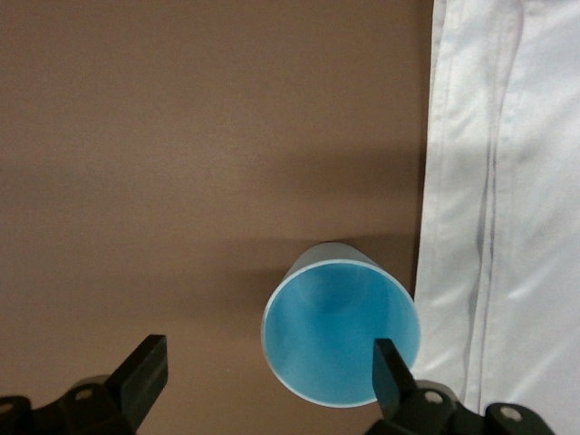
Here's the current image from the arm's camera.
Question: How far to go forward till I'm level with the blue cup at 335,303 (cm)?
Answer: Roughly 8.7 centimetres

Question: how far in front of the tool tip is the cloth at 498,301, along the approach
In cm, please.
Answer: Roughly 7.9 centimetres

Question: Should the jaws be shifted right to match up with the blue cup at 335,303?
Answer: Yes

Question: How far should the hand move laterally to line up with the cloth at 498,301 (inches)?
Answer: Right: 6.0 inches

